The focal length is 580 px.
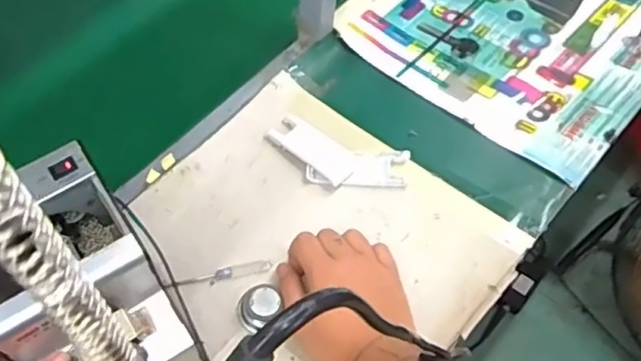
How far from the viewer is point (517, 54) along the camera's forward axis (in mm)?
726

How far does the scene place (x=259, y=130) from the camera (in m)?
0.639

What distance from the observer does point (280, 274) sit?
0.539 m

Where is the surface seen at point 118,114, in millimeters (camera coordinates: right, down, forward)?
(-317, -104, 872)

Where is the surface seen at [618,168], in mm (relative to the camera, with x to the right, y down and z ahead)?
(693, -25, 1483)

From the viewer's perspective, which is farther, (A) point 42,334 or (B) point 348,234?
(B) point 348,234

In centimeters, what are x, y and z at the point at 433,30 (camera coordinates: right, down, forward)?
(13.5, -18.4, 74.8)

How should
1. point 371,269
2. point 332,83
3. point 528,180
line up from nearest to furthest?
point 371,269, point 528,180, point 332,83

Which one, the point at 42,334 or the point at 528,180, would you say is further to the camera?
the point at 528,180

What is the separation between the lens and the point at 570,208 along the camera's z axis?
4.952 feet

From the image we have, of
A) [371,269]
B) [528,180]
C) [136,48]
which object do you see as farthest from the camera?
[136,48]

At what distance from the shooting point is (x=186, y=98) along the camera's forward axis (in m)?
0.970

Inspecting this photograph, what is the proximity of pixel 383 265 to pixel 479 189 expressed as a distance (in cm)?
14.6

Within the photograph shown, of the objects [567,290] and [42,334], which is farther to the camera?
[567,290]

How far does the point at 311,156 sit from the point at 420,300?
18.6 cm

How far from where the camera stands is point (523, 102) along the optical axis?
682 millimetres

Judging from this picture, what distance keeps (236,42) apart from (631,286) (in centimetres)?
95.1

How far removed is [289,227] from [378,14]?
322 mm

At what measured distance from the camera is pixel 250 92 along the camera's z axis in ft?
2.199

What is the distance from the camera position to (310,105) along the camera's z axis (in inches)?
26.08

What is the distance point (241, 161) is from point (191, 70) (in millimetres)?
389

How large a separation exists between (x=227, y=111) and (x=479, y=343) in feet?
3.016

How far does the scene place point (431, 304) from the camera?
546 mm
